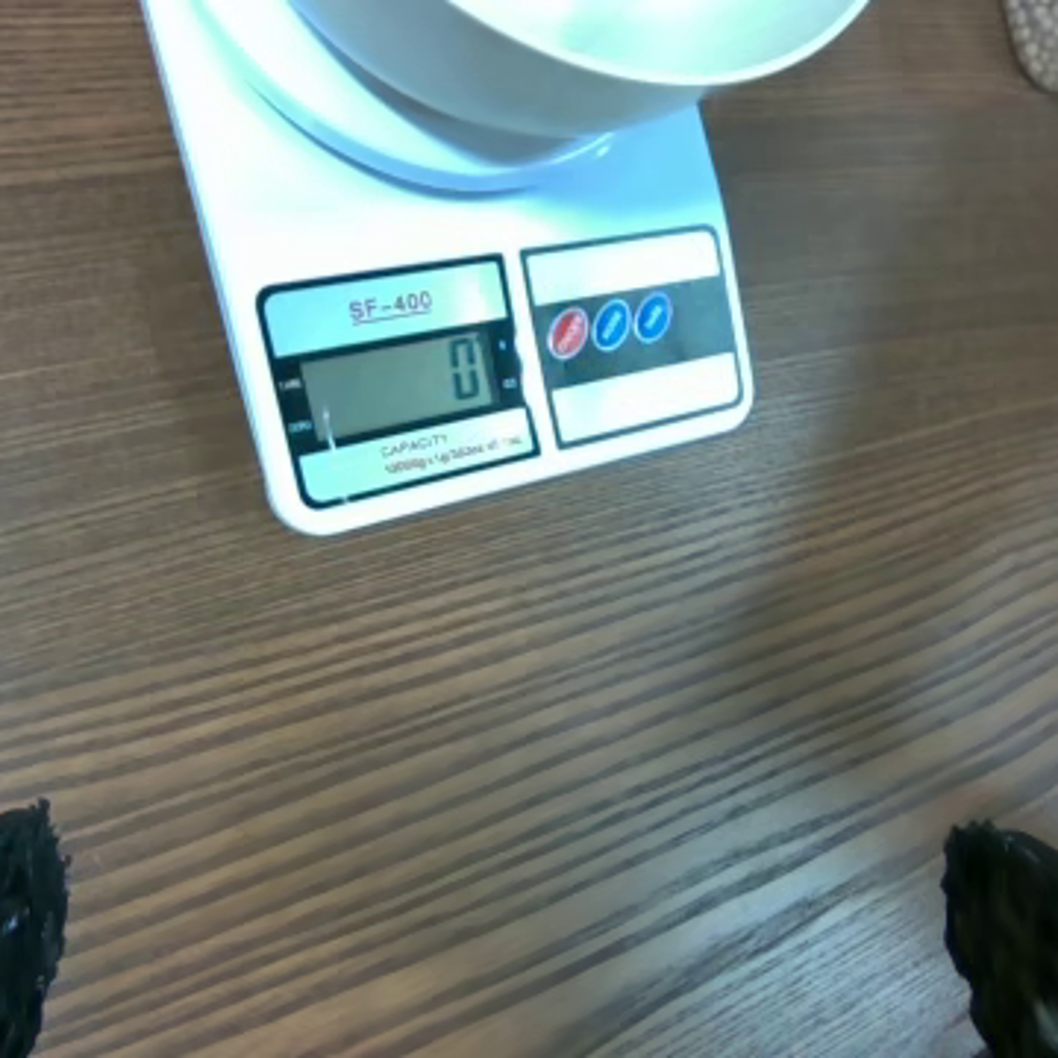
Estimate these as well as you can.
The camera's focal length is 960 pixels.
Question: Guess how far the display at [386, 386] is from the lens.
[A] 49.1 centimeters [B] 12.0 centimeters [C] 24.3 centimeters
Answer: C

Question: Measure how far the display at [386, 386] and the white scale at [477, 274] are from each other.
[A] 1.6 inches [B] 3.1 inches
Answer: A

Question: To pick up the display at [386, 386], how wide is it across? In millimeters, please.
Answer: 19 millimeters

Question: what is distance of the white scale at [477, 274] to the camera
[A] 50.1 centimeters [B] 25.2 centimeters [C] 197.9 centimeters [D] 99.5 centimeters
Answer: B

